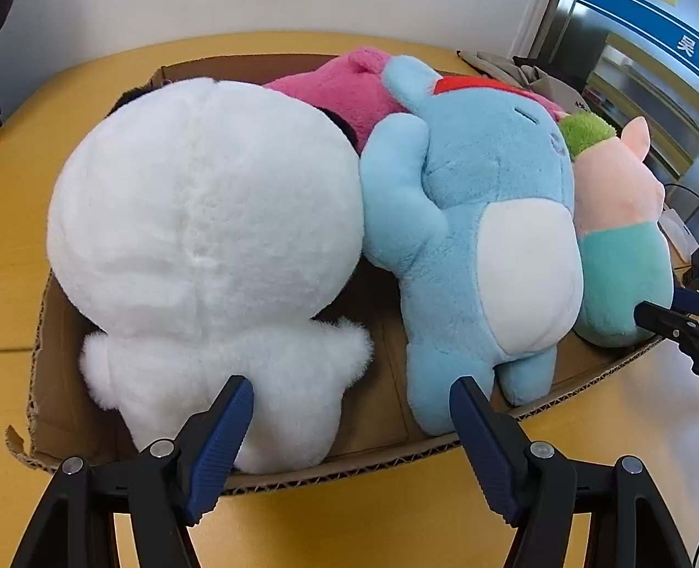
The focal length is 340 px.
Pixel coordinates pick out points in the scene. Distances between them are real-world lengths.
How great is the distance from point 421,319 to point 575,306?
0.089 meters

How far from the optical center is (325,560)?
12.9 centimetres

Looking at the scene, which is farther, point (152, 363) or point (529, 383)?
point (529, 383)

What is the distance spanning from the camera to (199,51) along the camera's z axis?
1.687ft

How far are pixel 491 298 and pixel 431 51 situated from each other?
83.1 cm

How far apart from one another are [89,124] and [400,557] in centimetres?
56.9

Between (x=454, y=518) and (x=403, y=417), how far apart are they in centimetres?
6.9

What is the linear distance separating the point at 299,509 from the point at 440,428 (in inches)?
3.32

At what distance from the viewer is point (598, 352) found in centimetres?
22.7

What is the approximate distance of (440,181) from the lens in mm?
152

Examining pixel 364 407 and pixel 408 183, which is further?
pixel 364 407

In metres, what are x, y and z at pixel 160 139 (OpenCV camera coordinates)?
(-0.067, -0.051, 0.097)

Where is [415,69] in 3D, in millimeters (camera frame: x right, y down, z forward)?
(39, -128, 169)

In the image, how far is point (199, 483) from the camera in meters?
0.065

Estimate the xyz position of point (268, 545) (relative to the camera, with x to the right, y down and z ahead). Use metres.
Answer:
(-0.042, 0.133, 0.130)

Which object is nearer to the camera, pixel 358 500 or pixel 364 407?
pixel 358 500

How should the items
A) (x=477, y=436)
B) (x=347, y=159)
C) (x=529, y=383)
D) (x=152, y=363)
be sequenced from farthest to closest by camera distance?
(x=529, y=383) → (x=347, y=159) → (x=152, y=363) → (x=477, y=436)

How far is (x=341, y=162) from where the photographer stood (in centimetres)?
13.5

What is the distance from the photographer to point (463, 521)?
5.82 inches

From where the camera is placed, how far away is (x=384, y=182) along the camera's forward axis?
147 millimetres

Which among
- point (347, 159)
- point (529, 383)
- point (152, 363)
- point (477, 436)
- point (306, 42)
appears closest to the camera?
point (477, 436)

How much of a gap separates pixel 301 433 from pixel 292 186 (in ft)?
0.326

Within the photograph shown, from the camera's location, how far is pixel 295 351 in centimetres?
13.3
